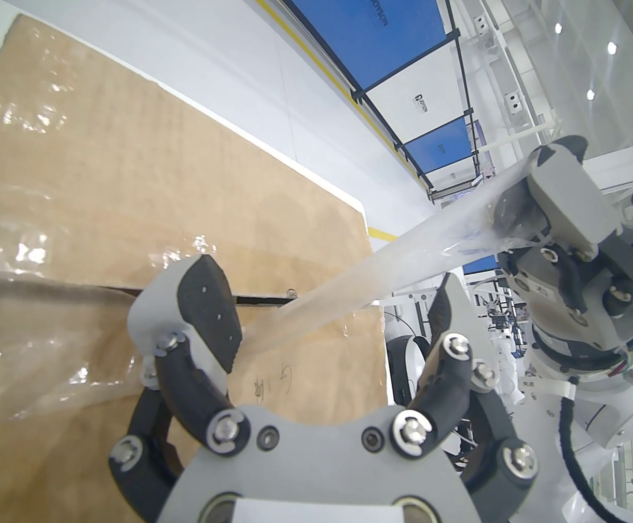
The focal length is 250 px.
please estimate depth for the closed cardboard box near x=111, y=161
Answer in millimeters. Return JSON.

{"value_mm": 108}

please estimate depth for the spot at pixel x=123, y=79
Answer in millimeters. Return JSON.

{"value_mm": 118}

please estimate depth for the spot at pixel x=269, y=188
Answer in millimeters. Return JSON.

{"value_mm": 190}

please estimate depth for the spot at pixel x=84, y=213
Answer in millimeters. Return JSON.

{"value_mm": 96}

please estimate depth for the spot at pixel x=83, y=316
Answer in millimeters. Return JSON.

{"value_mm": 91}

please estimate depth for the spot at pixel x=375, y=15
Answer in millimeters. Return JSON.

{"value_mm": 1984}

